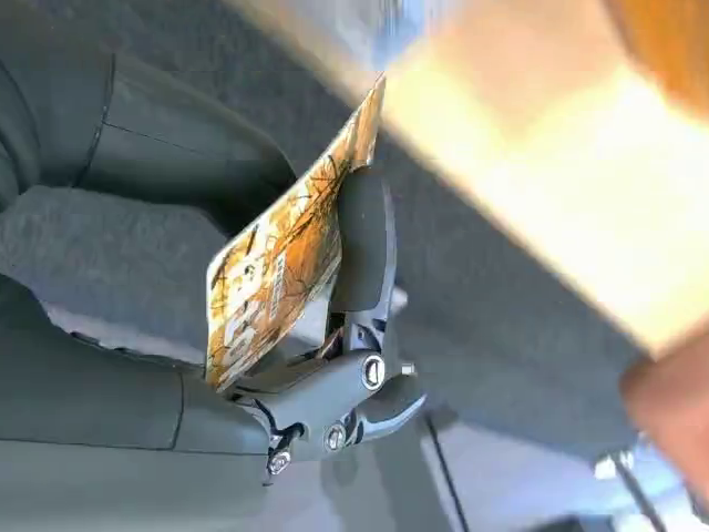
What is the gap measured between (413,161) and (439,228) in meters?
0.260

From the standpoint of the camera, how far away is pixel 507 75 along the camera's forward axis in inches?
9.08

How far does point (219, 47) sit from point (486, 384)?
1.809 m

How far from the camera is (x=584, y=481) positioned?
150.62 inches

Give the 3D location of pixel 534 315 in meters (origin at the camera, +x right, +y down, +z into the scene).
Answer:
(0.675, 0.187, 1.854)

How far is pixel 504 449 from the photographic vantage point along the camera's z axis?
2.898 metres

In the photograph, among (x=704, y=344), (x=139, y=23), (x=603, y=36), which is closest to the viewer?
(x=603, y=36)

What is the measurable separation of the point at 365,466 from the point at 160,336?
0.784m

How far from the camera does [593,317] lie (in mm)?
1965

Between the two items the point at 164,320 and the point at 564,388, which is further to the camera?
the point at 564,388

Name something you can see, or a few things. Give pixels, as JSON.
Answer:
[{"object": "card", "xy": [279, 261]}]

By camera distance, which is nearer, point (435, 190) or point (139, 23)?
point (139, 23)

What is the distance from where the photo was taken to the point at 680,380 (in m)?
0.442

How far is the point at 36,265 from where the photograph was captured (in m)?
1.191

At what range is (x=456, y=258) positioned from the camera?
1.502m

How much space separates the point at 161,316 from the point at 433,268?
2.790ft

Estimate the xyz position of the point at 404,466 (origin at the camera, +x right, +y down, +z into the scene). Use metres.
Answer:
(0.119, 0.484, 1.163)

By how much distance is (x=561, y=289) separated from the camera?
5.797ft
